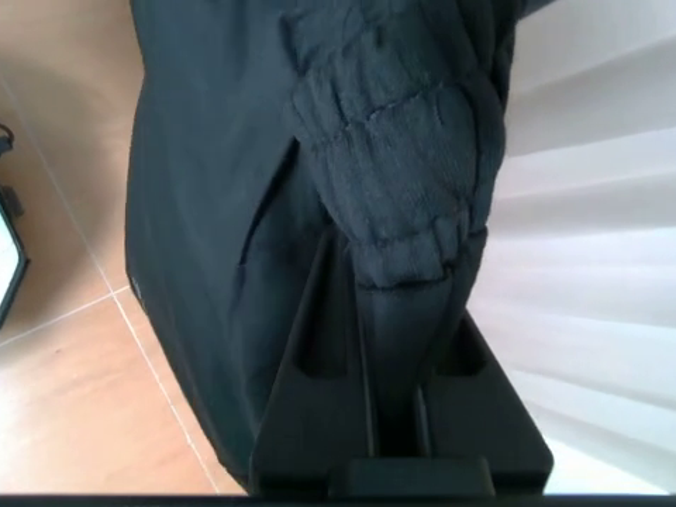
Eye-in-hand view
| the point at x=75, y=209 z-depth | 986 millimetres |
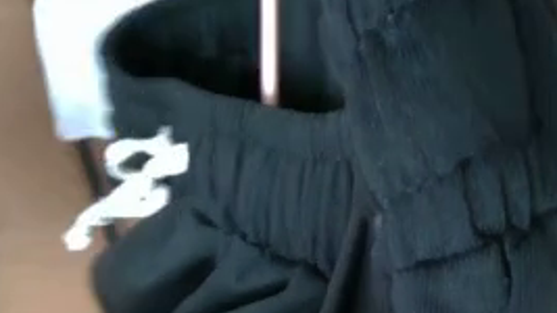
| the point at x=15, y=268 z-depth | 1161 millimetres |
